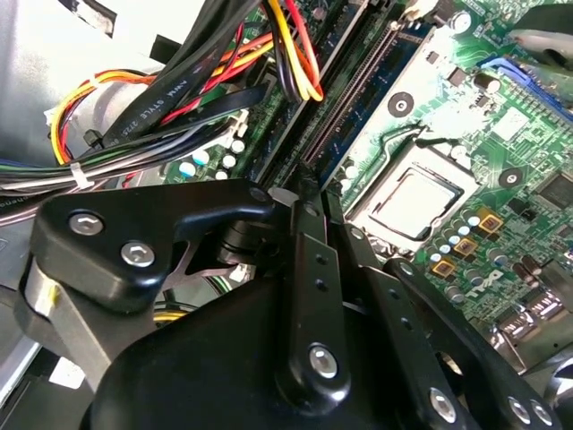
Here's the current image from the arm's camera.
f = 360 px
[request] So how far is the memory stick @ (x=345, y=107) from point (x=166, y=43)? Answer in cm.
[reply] around 7.8 cm
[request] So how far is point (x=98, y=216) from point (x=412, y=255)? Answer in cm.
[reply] around 17.2 cm
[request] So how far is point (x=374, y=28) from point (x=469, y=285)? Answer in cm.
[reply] around 16.7 cm
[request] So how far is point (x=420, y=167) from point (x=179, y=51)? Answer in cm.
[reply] around 12.6 cm
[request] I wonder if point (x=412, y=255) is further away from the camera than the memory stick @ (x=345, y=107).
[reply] yes
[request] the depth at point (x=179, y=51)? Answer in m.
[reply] around 0.093 m
